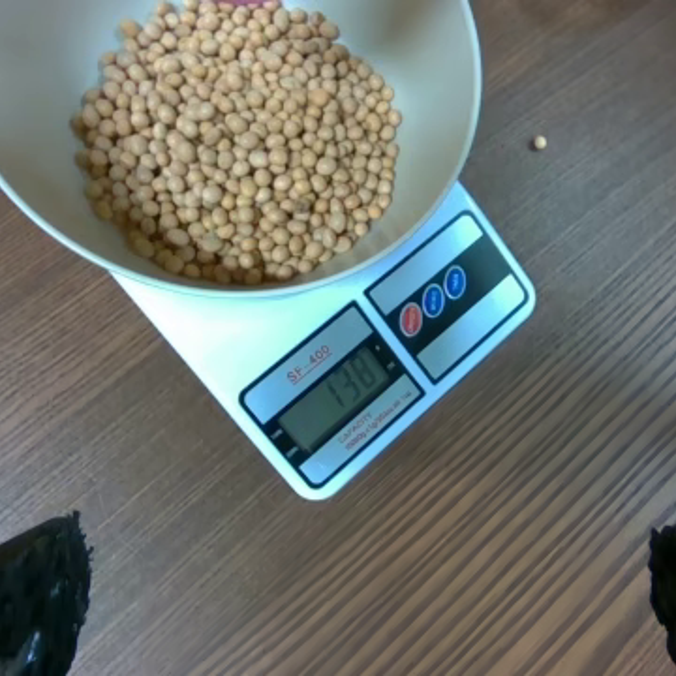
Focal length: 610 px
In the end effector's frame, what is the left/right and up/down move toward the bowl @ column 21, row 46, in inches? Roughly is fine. left 5 inches, then up 3 inches
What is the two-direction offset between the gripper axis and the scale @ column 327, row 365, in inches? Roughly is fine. left 1 inch / down 2 inches
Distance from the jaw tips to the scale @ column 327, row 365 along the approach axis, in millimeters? ~168 millimeters
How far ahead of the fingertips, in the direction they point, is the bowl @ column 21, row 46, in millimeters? ~157 millimeters
